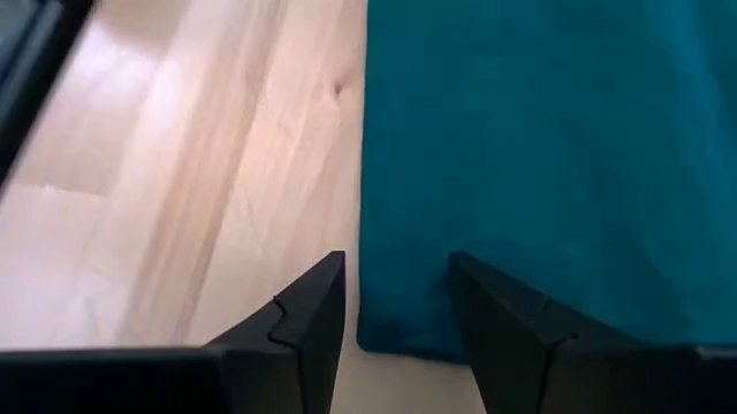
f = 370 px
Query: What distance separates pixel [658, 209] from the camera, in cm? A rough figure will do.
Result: 11
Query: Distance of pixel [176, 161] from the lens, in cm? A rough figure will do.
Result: 14
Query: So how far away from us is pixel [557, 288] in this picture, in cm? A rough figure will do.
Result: 11
